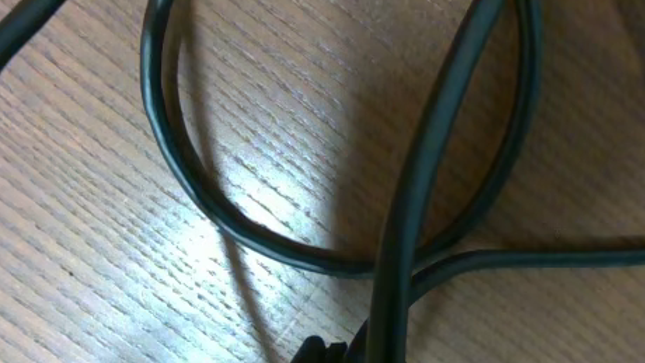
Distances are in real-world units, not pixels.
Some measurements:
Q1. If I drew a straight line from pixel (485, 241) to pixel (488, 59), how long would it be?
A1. 1.7 in

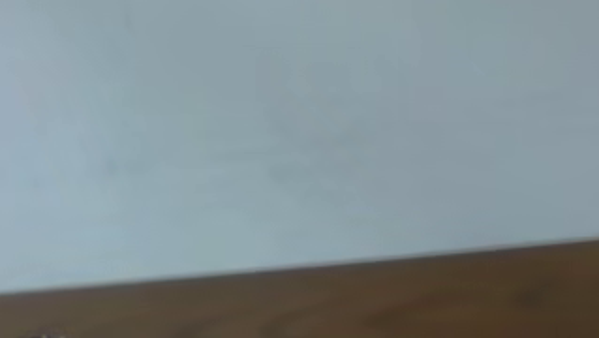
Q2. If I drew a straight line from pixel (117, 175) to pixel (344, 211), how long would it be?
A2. 9.8 in

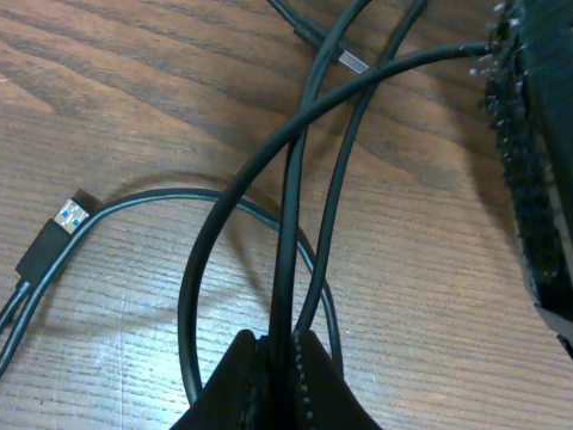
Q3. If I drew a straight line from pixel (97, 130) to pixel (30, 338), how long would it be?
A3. 3.8 in

